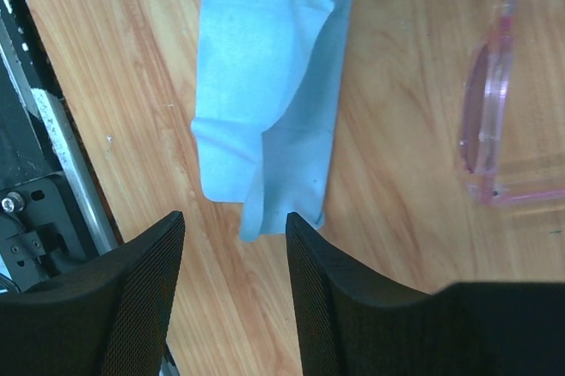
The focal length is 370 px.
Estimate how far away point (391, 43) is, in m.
0.170
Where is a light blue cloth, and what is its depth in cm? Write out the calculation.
Position in the image: (273, 39)
Edge pixels: (196, 98), (336, 108)
Size in pixels = sqrt((336 - 196)^2 + (108 - 98)^2) = 140 px
Physical size ≈ 7.3 cm
Distance = focal length * physical size / size in pixels = 370 * 7.3 / 140 = 19.3 cm
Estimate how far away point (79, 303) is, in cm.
6.1
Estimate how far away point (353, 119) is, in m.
0.182
